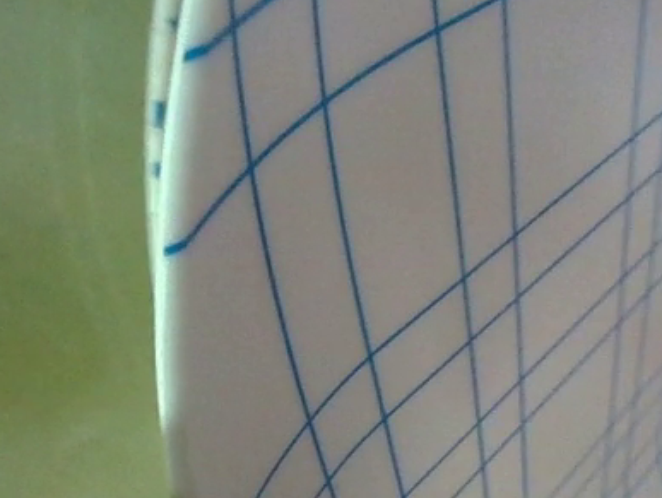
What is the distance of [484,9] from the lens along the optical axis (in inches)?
3.74

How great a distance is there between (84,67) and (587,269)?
104 mm

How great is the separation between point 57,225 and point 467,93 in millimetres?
59

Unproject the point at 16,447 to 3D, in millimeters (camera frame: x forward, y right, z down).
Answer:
(97, -46, 29)

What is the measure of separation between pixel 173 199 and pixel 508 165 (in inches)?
2.50

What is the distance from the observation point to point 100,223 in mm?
93

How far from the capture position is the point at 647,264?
158mm

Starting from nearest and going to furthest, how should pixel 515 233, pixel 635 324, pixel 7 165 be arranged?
pixel 7 165
pixel 515 233
pixel 635 324

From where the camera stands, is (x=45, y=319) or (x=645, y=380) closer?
(x=45, y=319)

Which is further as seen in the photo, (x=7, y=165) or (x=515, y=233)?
(x=515, y=233)

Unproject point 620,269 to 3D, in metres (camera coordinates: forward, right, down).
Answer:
(0.150, 0.066, 0.005)

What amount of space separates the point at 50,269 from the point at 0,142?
0.059 feet

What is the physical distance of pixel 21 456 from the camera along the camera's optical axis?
3.85 inches

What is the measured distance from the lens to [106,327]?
9.9 cm

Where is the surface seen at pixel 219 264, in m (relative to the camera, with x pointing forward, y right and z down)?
(0.072, -0.012, 0.002)

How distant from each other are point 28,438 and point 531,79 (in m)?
0.094

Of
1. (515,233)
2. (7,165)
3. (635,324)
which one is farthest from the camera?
(635,324)

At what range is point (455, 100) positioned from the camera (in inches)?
3.81

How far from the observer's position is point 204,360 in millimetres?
72

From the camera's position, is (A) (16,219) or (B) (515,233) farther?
(B) (515,233)

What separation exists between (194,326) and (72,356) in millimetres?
37

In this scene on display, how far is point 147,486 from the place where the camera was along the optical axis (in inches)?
4.49

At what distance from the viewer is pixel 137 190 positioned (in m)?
0.095
